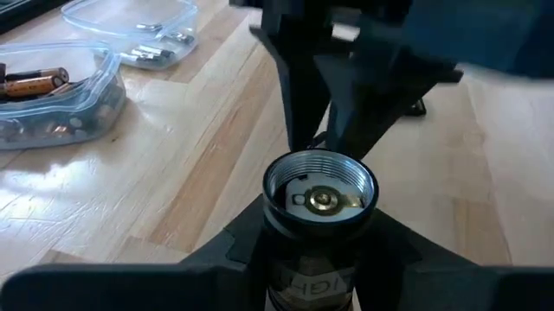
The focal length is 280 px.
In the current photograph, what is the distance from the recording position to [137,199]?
191 mm

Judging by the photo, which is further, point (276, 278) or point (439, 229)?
point (439, 229)

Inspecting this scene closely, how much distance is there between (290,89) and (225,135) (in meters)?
0.09

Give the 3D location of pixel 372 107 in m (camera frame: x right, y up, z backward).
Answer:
(0.041, 0.022, -0.124)

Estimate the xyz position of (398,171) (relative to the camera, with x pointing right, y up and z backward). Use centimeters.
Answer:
(8.7, -1.0, -20.4)

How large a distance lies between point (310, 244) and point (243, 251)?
17 millimetres

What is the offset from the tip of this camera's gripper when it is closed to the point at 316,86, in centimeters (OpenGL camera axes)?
(1.2, 6.1, -5.8)

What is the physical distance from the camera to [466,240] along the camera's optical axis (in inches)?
6.62

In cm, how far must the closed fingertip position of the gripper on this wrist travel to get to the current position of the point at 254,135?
13.1

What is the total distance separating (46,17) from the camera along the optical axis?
40.7cm

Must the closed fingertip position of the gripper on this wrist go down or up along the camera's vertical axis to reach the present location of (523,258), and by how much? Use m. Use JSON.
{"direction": "down", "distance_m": 0.040}

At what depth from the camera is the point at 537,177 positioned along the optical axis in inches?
7.79

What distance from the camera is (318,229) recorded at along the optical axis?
67 mm

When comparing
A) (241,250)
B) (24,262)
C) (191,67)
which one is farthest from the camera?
(191,67)

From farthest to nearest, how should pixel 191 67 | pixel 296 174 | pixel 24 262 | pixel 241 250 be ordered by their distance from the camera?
1. pixel 191 67
2. pixel 24 262
3. pixel 296 174
4. pixel 241 250

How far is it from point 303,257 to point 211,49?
308mm

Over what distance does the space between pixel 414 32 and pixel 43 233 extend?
22.6cm

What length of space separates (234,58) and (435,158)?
8.94 inches

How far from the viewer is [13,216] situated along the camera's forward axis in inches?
7.21

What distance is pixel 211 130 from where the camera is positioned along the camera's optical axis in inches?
9.26

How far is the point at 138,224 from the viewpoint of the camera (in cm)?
17.8

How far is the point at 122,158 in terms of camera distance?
0.710 feet

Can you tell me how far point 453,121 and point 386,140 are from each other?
6.6cm

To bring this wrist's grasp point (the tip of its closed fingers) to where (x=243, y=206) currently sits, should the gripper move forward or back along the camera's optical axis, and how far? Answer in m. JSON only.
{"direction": "forward", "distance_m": 0.077}

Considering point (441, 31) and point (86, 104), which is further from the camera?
point (86, 104)

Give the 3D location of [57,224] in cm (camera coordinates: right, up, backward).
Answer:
(-14.3, -4.3, -17.9)

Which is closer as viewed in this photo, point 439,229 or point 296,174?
point 296,174
